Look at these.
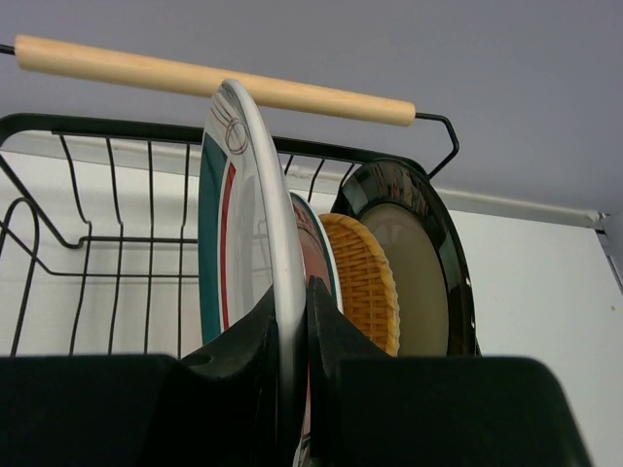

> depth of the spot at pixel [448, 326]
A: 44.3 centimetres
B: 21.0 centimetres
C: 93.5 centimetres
B
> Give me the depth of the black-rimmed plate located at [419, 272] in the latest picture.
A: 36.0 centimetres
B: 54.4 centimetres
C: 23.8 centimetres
C
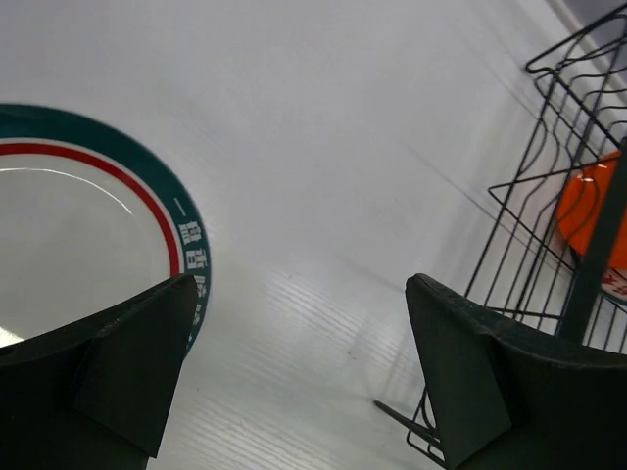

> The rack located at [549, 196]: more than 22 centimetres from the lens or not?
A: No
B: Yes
B
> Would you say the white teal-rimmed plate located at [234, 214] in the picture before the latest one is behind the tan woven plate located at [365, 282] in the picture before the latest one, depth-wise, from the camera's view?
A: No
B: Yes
A
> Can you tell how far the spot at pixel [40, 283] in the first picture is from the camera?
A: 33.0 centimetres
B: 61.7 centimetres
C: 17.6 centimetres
A
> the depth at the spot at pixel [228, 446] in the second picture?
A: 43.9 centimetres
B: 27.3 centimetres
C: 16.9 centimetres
B
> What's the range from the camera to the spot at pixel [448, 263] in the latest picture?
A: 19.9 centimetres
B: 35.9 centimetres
B
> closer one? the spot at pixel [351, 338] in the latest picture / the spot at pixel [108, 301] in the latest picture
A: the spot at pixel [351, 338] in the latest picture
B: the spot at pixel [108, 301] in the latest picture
B
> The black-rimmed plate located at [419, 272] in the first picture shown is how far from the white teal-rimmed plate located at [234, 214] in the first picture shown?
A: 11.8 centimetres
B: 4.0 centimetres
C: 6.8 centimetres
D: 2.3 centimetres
A
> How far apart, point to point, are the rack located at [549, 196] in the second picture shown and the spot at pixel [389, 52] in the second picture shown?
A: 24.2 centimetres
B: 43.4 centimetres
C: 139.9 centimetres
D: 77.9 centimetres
A
